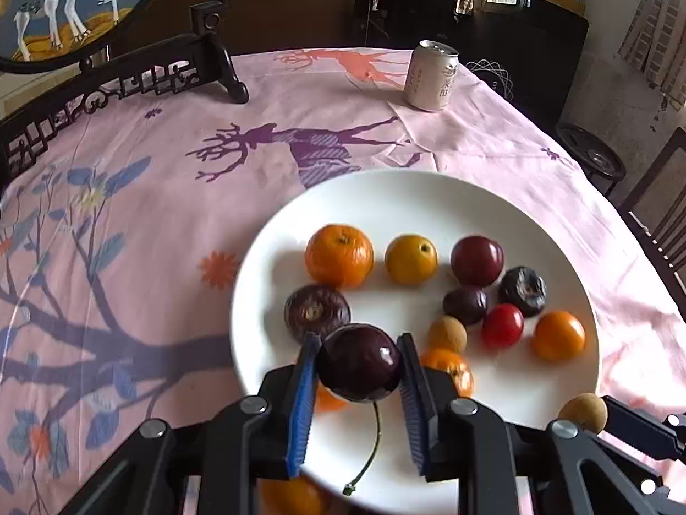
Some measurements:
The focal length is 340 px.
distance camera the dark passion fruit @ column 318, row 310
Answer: 19.8 centimetres.
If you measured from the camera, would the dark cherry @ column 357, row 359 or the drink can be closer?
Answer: The dark cherry.
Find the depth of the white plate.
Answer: 27.4 centimetres.
